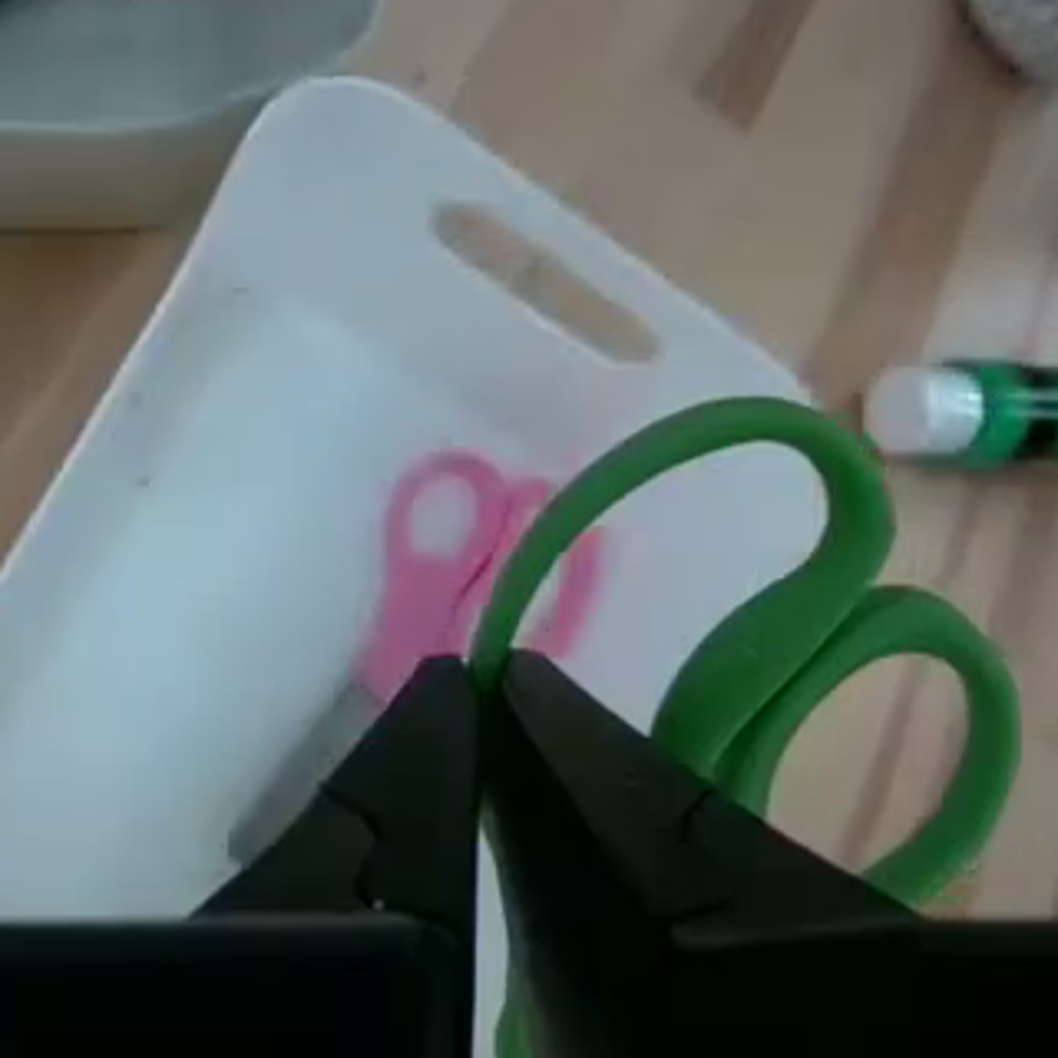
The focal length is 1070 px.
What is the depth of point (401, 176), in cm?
21.2
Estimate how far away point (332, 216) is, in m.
0.23
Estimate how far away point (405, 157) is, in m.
0.21
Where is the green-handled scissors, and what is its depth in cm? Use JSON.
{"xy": [824, 623], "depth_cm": 10.2}
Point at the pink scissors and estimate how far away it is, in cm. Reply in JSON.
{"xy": [434, 593], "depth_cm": 26.2}
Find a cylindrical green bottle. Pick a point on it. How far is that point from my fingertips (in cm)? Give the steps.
Where the fingertips would meet: pixel (492, 711), depth ≈ 11.0 cm
Cylindrical green bottle: pixel (970, 411), depth ≈ 31.8 cm
Forward = object depth − fingertip depth = 31.8 − 11.0 = 20.8 cm
Right of the fingertips ≈ 16.2 cm
Down from the fingertips ≈ -5.3 cm
Total distance = √(forward² + right² + down²) = √(20.8² + 16.2² + (-5.3)²) = 26.9 cm
